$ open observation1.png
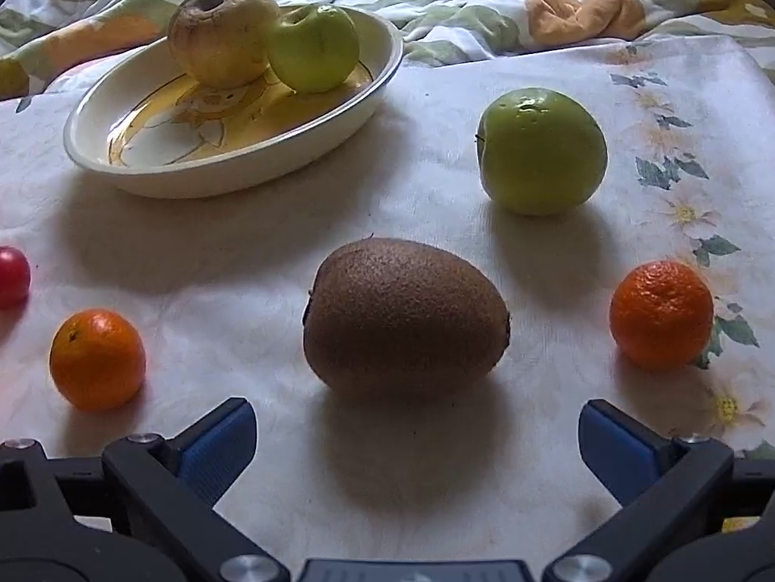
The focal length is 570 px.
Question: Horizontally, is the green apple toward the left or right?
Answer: Right

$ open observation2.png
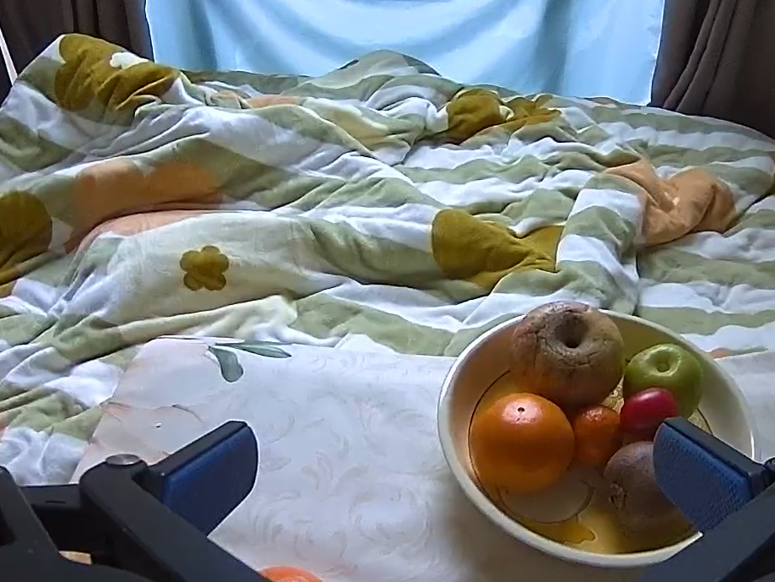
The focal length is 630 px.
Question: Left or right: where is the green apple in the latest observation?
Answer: Right

